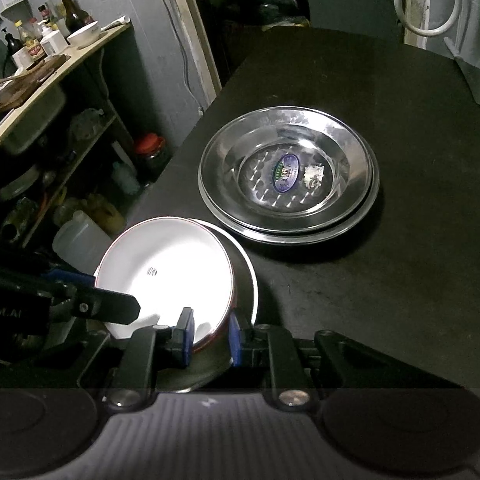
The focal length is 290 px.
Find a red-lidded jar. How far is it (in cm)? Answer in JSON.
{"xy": [151, 149], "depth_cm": 124.4}
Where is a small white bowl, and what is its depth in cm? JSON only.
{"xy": [86, 35], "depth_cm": 73.4}
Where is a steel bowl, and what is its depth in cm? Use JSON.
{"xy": [280, 170], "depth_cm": 27.1}
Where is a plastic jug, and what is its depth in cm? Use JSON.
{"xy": [80, 242], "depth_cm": 106.0}
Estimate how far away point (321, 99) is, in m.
0.329
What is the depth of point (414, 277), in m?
0.198
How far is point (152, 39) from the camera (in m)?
0.864
